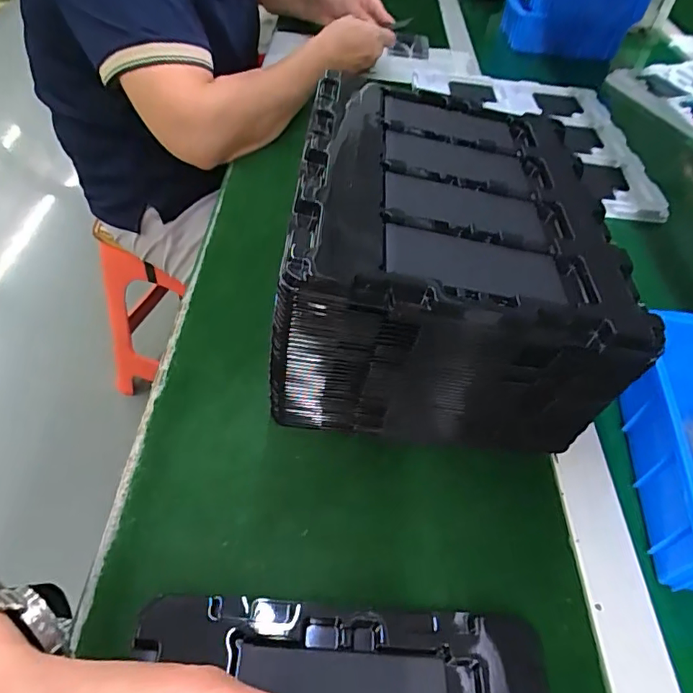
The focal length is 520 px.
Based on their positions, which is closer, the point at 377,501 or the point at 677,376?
the point at 377,501

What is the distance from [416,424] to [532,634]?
0.14 metres

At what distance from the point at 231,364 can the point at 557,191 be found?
0.28 meters

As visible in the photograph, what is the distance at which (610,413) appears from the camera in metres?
0.40

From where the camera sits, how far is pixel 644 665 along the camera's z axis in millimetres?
298

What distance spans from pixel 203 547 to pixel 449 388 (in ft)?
0.60

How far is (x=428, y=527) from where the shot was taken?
1.113 ft

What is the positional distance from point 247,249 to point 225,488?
0.24m

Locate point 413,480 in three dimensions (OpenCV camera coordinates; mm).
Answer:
(46, 92, 358)

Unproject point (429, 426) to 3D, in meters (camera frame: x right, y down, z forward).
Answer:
(0.058, 0.056, 0.364)

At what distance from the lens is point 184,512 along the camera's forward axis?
0.33 metres

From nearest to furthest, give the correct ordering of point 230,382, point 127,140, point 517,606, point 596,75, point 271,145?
point 517,606 < point 230,382 < point 271,145 < point 127,140 < point 596,75

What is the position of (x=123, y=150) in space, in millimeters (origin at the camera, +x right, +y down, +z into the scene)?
(-330, -291, 771)

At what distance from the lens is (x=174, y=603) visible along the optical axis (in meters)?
0.28

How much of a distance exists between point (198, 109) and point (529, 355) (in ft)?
1.50

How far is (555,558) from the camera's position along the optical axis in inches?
13.20

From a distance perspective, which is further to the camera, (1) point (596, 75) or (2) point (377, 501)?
(1) point (596, 75)

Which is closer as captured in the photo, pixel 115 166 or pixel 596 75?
pixel 115 166

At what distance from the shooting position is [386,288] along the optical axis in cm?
28.0

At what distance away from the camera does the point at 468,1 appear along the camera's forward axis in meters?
1.06

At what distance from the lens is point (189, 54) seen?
54.4 cm

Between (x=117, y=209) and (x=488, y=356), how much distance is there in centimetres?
71.3

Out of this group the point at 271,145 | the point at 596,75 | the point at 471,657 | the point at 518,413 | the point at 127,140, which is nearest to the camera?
the point at 471,657
